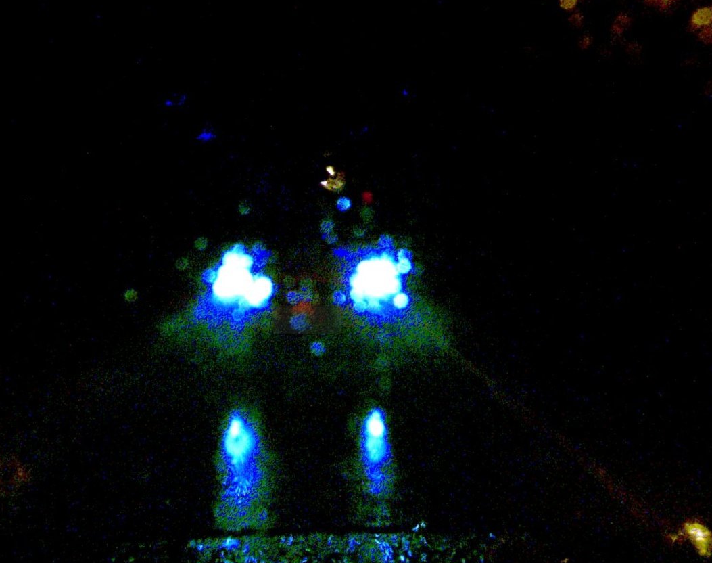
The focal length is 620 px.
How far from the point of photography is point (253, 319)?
5983mm

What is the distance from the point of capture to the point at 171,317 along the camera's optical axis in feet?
32.8

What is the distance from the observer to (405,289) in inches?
519

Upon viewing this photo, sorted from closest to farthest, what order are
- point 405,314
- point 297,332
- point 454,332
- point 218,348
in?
point 297,332
point 218,348
point 454,332
point 405,314

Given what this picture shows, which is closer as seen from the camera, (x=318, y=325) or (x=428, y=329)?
(x=318, y=325)

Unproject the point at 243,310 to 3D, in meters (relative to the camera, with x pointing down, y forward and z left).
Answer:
(0.30, 6.17, 1.13)

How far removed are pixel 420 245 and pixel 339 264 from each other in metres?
21.3

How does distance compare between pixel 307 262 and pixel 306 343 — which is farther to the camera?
pixel 307 262

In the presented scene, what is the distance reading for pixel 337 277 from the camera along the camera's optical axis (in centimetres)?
642

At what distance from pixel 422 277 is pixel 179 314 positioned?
7.07 meters

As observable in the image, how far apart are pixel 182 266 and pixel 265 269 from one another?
12039 millimetres

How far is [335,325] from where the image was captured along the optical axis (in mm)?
6105

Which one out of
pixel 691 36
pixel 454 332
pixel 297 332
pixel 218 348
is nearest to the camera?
pixel 297 332

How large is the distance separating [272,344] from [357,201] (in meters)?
71.6

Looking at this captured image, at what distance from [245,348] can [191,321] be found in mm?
3581

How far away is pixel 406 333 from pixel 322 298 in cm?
266

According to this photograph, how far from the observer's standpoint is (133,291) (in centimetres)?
1260

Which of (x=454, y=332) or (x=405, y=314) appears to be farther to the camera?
(x=405, y=314)

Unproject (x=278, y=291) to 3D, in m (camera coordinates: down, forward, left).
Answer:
(0.11, 6.14, 0.78)

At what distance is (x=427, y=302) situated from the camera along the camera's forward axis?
1146 cm

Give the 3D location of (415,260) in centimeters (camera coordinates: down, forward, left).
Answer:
(-70, 2057, -196)

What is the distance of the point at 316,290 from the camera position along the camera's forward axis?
615 centimetres

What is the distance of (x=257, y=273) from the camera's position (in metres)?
6.57
